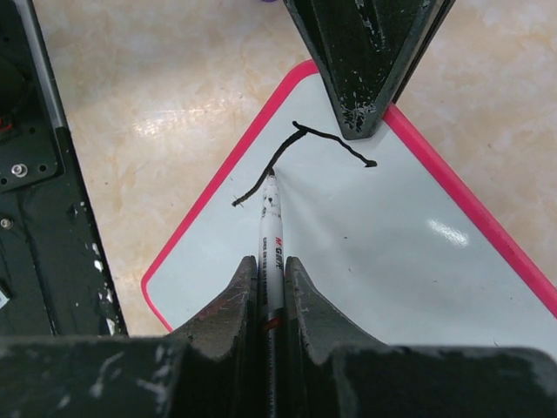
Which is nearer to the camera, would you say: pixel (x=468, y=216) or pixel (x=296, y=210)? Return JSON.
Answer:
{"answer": "pixel (x=468, y=216)"}
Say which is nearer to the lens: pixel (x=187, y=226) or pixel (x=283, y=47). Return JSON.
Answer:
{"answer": "pixel (x=187, y=226)"}
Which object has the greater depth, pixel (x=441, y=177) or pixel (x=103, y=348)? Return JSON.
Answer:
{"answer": "pixel (x=441, y=177)"}
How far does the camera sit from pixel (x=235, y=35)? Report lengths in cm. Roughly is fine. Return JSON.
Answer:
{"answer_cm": 39}
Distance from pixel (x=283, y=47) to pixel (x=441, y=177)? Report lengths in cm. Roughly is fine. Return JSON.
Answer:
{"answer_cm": 29}
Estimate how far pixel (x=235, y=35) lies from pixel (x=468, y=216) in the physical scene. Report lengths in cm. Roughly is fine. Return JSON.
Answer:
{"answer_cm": 33}
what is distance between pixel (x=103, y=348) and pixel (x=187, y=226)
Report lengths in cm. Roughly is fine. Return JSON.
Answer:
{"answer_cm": 23}
